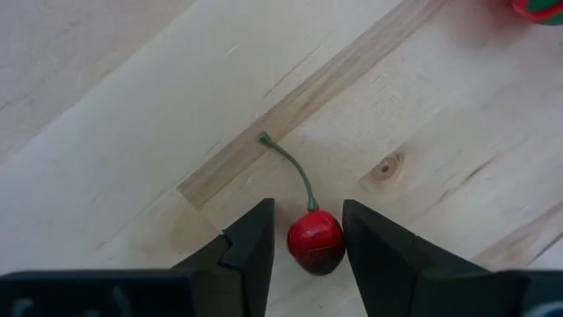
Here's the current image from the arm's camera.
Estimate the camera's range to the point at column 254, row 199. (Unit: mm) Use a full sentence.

Along the camera's viewing axis, the point at column 254, row 199 is 110 mm out.

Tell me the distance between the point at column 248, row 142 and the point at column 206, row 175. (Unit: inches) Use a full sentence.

Taking depth into account, the point at column 248, row 142 and the point at column 206, row 175 are 0.8 in apart.

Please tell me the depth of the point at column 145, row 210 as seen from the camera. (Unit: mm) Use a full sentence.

The depth of the point at column 145, row 210 is 106 mm.

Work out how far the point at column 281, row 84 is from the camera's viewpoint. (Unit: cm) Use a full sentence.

The distance from the camera to the point at column 281, row 84 is 10.5 cm.

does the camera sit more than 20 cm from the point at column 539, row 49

no

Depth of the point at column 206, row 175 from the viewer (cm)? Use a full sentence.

Measured from the camera, the point at column 206, row 175 is 10.7 cm away.

